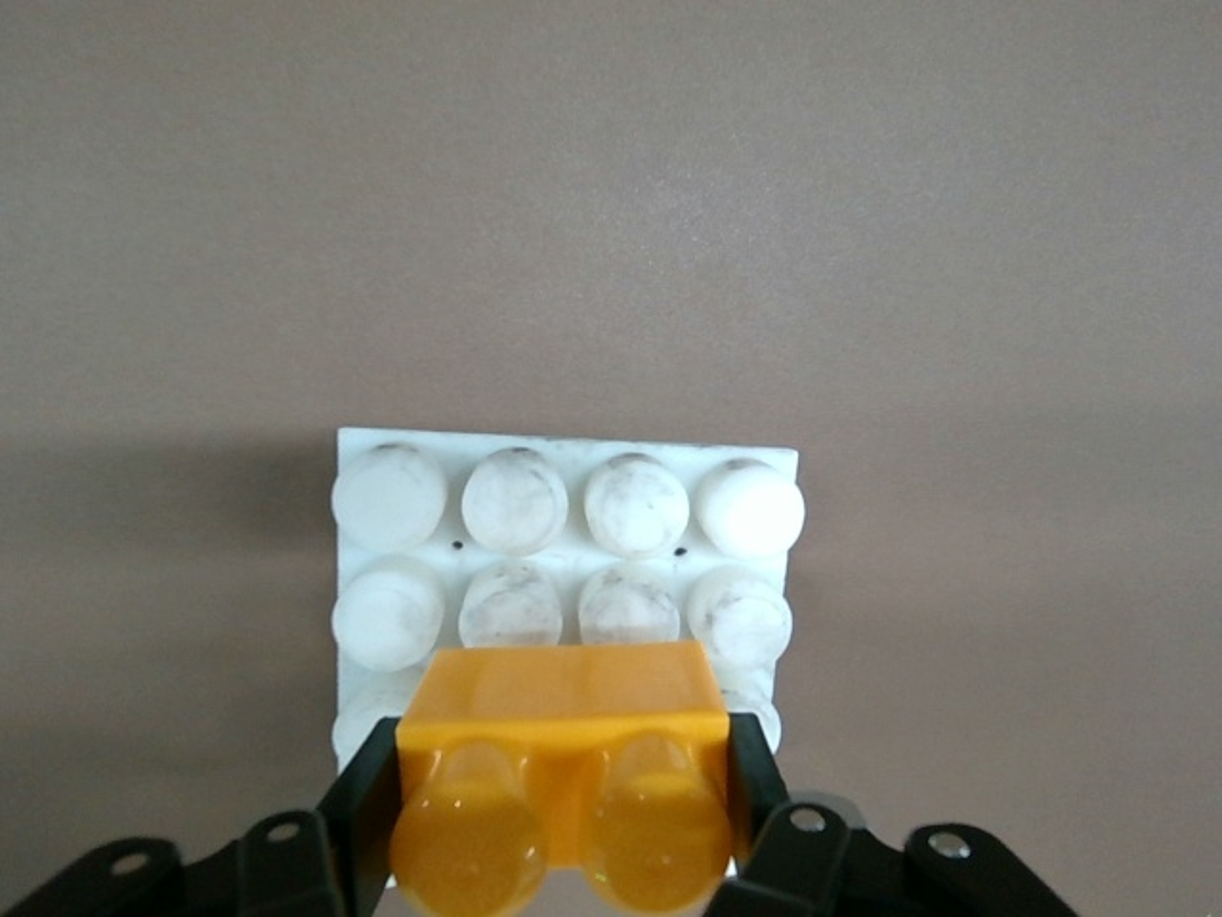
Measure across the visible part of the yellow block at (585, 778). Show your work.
Real size ≈ 5.9 cm
Edge pixels: (403, 784), (723, 774)
Size in pixels = √((723 − 403)² + (784 − 774)²) = 320 px
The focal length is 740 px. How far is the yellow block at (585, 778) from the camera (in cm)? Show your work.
Depth = focal length × real size ÷ size in pixels = 740 × 5.9 ÷ 320 = 13.6 cm
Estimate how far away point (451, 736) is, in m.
0.134
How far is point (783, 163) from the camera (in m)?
0.200
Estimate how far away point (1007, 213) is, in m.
0.210
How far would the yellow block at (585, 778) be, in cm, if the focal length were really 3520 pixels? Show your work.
Depth = focal length × real size ÷ size in pixels = 3520 × 5.9 ÷ 320 = 64.9 cm
